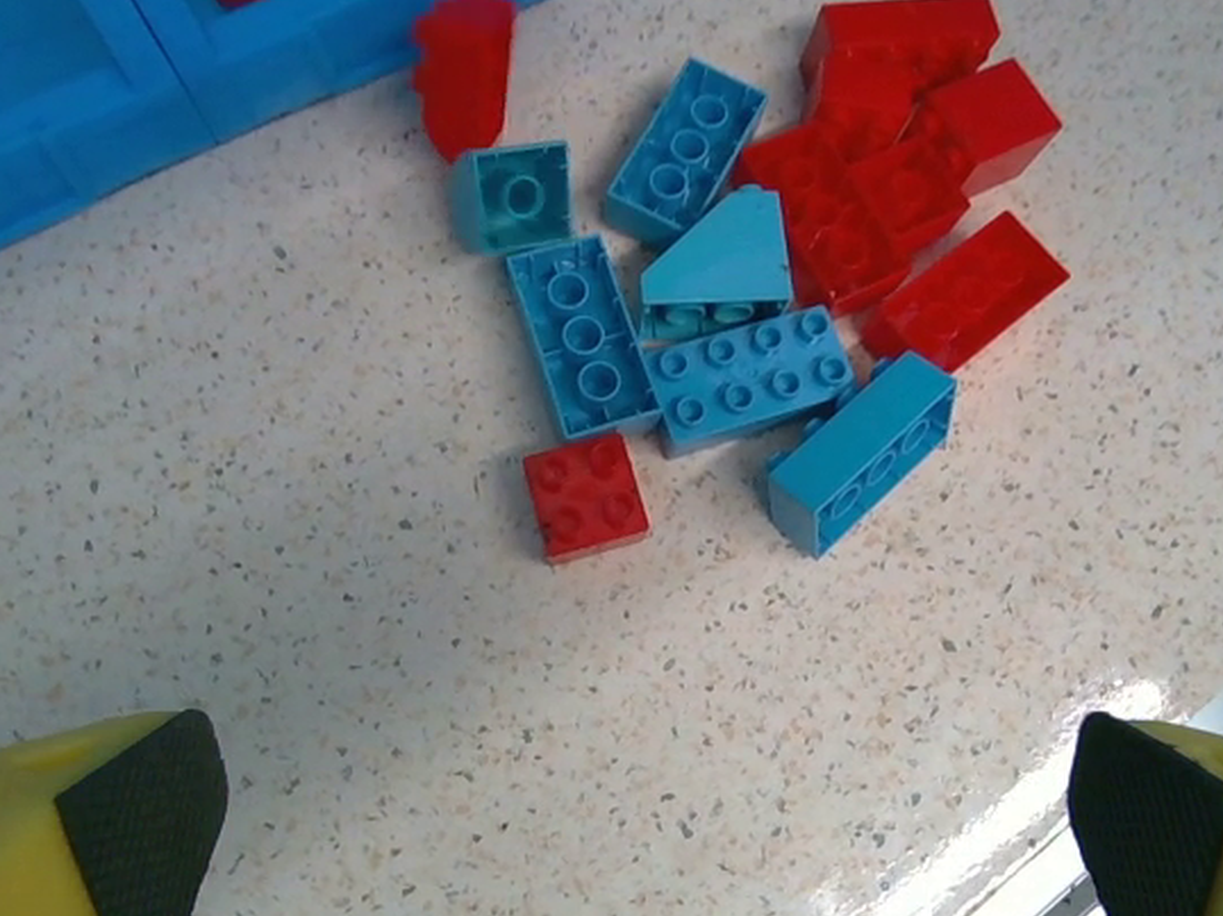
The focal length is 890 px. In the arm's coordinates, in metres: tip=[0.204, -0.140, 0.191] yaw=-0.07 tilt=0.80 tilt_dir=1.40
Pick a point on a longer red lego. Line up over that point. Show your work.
Longer red lego: at (464, 35)
Going straight down, the gripper lands at: (584, 743)
Gap right in the image ≈ -0.044 m
Gap up in the image ≈ 0.205 m
Image right, in the arm's axes = (cos(yaw), sin(yaw)) = (cos(-0.07), sin(-0.07)) = (0.998, -0.070)
Image up, in the arm's axes = (-sin(yaw), cos(yaw)) = (0.070, 0.998)
Move = gap right * image right + gap up * image up = -0.044 * (0.998, -0.070) + 0.205 * (0.070, 0.998) = (-0.030, 0.208) m
Target = tip + move = (0.204, -0.140) + (-0.030, 0.208) = (0.174, 0.068) m
Distance to move = sqrt((-0.030)^2 + 0.208^2) = 0.210 m
Already lined up (within 0.02 m)? 0.210 >= 0.02, so no
